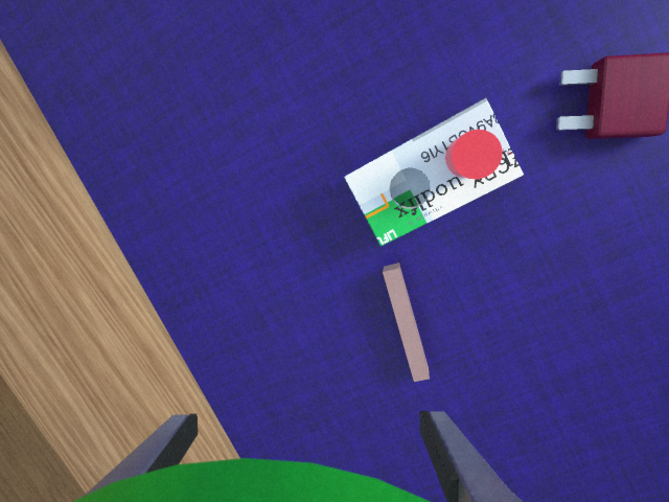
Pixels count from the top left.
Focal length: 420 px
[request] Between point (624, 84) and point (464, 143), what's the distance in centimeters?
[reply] 9.2
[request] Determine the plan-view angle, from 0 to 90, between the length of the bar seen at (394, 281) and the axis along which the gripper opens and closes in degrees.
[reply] 74
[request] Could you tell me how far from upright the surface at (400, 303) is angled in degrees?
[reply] 89
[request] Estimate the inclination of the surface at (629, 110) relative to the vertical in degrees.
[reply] 90
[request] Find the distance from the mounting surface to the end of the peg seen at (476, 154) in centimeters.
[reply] 3.1
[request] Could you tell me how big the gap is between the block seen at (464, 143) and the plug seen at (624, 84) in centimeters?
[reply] 2.8
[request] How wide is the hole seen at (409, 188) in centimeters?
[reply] 2.1
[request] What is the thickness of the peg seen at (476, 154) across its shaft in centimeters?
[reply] 2.1
